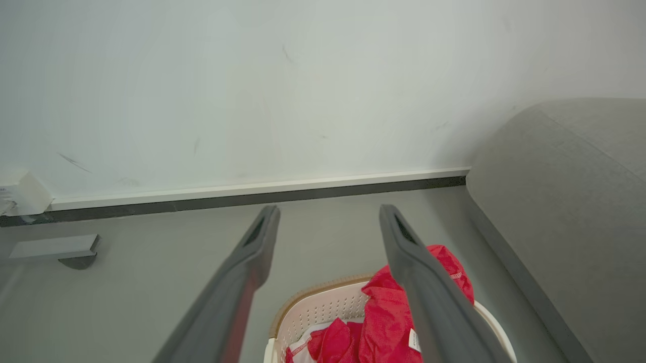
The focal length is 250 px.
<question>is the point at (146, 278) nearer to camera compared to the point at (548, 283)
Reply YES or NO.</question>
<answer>NO.</answer>
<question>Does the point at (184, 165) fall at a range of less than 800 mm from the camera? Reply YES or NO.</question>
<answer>YES.</answer>
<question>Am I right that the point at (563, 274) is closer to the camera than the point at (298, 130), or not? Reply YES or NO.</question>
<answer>YES.</answer>
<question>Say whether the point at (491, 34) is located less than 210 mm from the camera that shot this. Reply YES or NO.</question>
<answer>NO.</answer>
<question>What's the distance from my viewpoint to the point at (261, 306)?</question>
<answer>483 mm.</answer>
